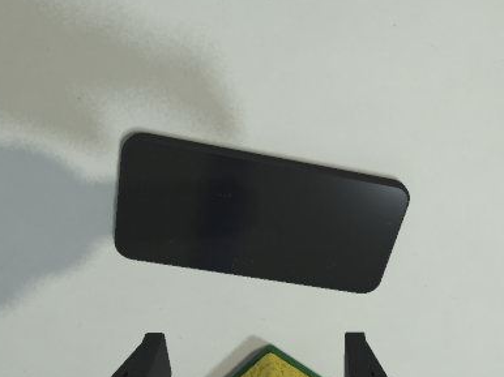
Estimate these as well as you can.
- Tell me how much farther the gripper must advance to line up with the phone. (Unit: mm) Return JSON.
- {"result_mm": 104}
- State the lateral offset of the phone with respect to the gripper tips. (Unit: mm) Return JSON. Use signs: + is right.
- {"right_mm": -11}
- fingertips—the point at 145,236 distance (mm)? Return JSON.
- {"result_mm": 123}
